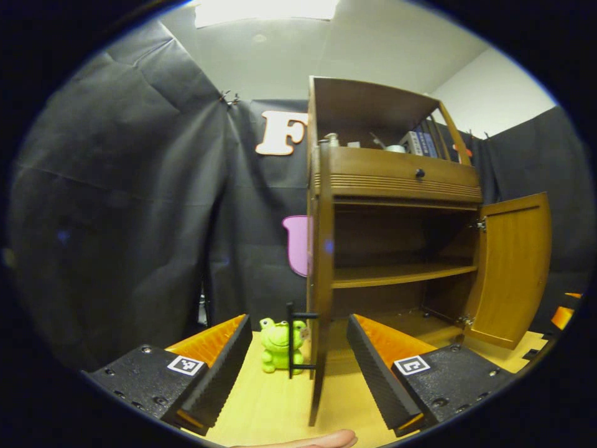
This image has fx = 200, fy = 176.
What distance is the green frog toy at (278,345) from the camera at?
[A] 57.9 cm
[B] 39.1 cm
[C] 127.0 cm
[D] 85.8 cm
[B]
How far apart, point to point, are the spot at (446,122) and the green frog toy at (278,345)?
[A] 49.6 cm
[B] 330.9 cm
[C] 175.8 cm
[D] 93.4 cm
[D]
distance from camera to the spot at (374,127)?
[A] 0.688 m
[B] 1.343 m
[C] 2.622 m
[A]
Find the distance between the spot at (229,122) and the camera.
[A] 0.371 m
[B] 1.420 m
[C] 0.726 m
[C]
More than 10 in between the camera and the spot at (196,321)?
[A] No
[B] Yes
[B]
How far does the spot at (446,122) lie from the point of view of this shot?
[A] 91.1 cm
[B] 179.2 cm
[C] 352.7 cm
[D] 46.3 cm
[D]
